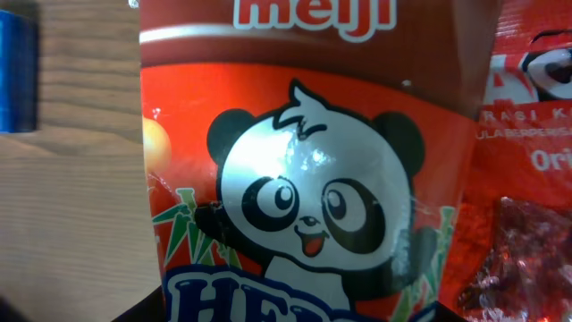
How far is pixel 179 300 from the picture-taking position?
5.7cm

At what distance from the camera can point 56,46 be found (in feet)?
0.635

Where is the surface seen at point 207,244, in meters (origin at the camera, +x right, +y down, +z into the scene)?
(-0.015, 0.016, 0.056)

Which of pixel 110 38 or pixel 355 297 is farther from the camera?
pixel 110 38

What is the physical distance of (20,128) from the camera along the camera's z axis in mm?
194

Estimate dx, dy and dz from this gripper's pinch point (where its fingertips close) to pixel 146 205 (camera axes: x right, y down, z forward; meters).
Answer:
(-0.090, -0.005, 0.096)

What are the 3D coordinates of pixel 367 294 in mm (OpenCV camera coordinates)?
(15, 25, 53)

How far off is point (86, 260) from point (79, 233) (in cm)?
2.0

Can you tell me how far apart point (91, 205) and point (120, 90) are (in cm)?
8.3

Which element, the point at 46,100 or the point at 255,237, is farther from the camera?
the point at 46,100

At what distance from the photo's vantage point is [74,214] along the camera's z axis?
8.05 inches

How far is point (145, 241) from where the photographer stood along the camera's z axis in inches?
7.64

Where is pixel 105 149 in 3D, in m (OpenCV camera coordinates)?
(-0.120, -0.007, 0.193)

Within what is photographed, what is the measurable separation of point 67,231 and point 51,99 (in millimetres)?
94

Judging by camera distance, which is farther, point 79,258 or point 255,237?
point 79,258

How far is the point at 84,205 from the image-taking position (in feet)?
0.663

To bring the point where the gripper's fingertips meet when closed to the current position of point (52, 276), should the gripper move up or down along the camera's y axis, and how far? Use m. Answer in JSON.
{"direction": "down", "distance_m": 0.053}

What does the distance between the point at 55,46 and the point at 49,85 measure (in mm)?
26

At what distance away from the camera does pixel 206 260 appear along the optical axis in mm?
56

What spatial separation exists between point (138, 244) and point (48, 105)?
11.5 centimetres

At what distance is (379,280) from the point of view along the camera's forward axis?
0.052 meters

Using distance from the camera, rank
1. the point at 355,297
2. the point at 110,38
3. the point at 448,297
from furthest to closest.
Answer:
the point at 110,38 > the point at 448,297 > the point at 355,297

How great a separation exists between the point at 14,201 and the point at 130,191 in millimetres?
102

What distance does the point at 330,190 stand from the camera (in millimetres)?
52

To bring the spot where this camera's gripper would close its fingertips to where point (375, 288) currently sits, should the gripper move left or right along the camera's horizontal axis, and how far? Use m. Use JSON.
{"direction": "right", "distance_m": 0.017}

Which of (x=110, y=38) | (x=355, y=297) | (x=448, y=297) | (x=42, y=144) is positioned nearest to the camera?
(x=355, y=297)

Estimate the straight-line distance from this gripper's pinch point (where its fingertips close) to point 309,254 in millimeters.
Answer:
45
